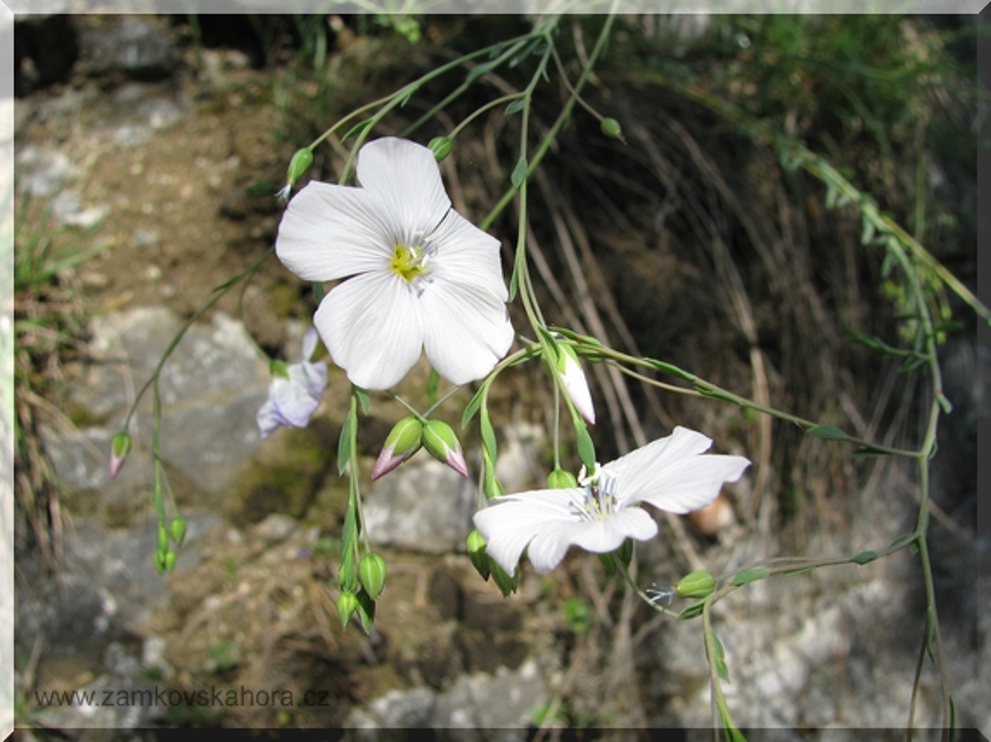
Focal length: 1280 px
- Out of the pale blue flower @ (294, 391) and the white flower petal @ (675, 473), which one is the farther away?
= pale blue flower
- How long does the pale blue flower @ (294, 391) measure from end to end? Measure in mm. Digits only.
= 19
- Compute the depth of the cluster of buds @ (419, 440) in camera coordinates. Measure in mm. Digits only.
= 180
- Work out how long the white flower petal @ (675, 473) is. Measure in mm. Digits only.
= 19
